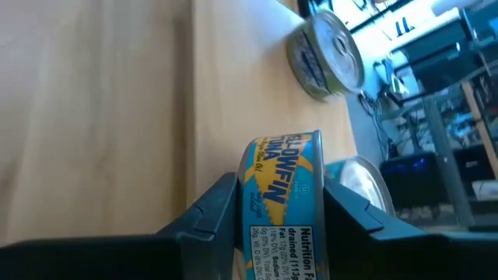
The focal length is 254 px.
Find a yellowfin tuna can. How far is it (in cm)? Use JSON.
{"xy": [280, 195], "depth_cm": 8.6}
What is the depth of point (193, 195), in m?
0.137
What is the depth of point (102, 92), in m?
0.159
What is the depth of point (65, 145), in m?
0.138
